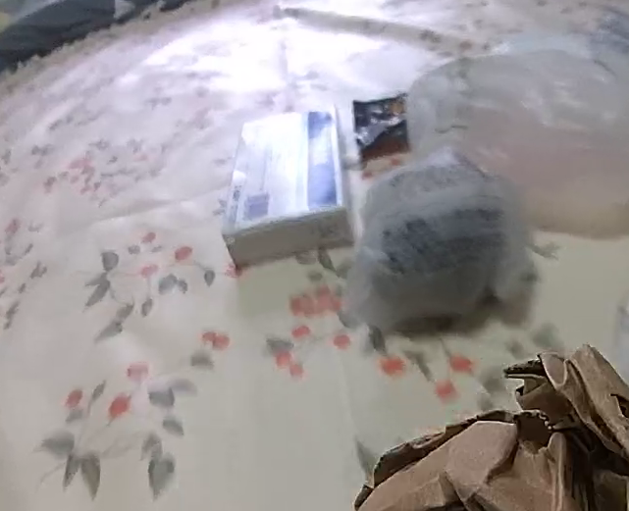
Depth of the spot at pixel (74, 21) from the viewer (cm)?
The depth is 88.0 cm.
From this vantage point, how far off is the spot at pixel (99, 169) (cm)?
About 46.7 cm.
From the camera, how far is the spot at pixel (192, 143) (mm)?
Depth: 458 mm.
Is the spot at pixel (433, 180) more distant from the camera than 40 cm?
no
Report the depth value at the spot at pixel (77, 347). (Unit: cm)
30.2 cm from the camera.
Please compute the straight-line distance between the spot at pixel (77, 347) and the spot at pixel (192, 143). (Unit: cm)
That's roughly 20.5 cm.
